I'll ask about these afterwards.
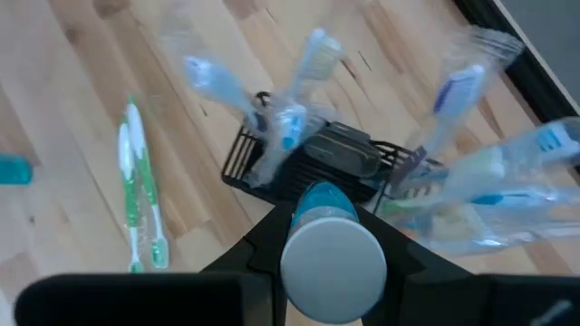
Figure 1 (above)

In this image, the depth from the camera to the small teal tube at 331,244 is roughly 65 millimeters.
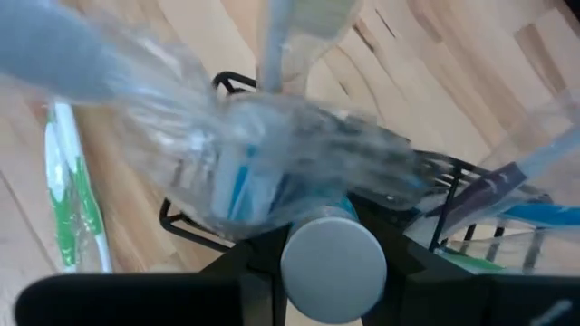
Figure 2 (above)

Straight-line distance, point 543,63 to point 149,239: 330 millimeters.
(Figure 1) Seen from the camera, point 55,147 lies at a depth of 320 millimeters.
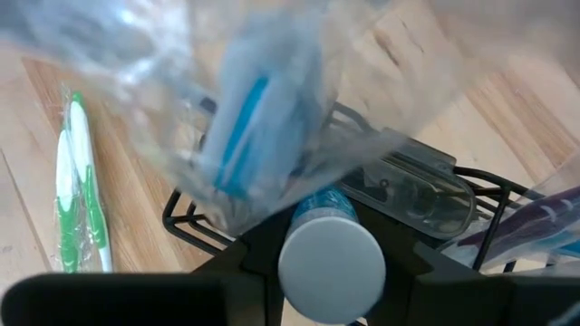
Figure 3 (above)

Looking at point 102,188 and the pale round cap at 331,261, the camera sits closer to the pale round cap at 331,261.
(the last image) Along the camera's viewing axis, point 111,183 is 218 millimeters out.
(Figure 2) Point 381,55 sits 228 millimeters from the camera.
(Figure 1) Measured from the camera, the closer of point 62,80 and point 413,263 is point 413,263.
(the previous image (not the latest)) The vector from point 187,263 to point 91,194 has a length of 89 millimeters.
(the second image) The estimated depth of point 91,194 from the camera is 220 millimeters.
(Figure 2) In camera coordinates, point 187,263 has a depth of 223 millimeters.
